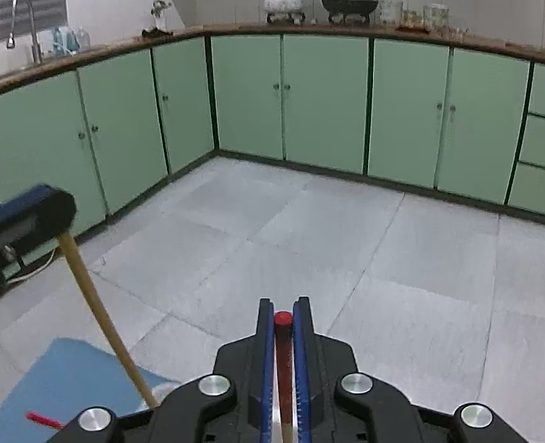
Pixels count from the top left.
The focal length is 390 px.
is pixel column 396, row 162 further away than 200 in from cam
no
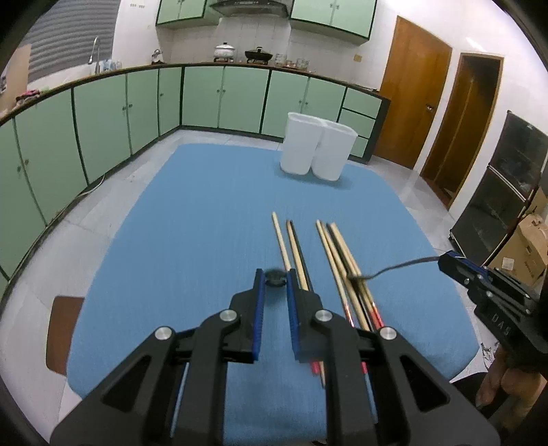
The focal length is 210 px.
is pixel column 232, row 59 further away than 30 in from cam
yes
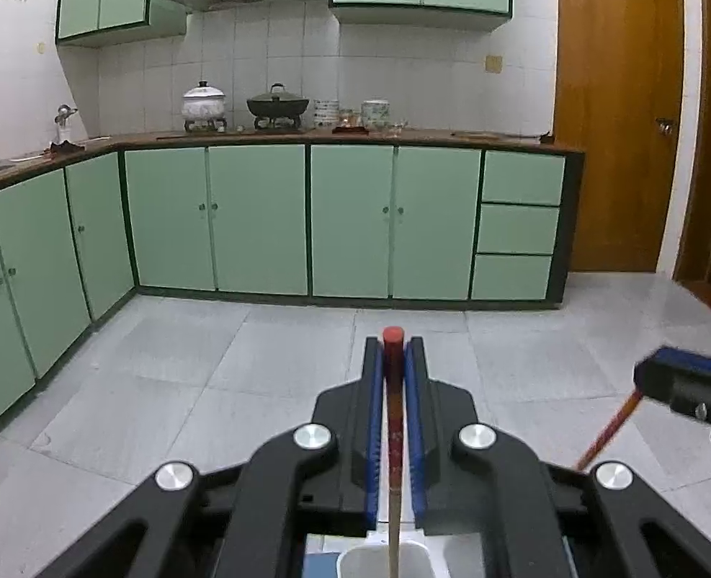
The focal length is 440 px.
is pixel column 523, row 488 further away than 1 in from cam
yes
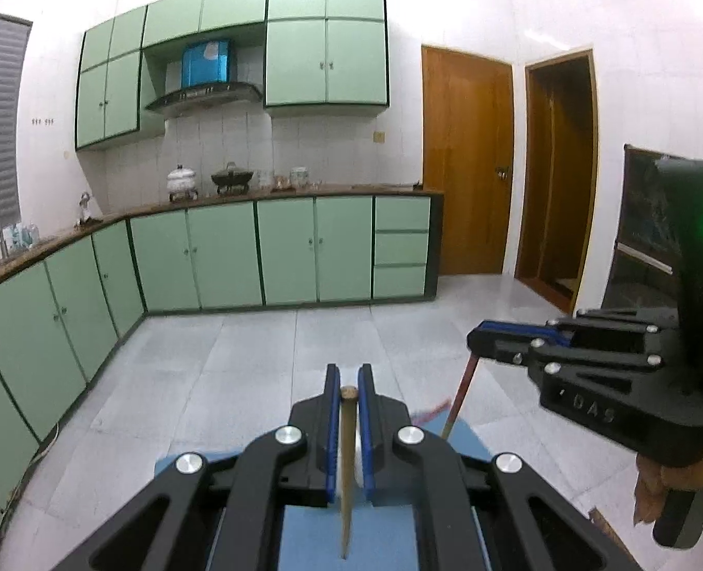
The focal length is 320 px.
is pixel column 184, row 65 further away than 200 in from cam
no
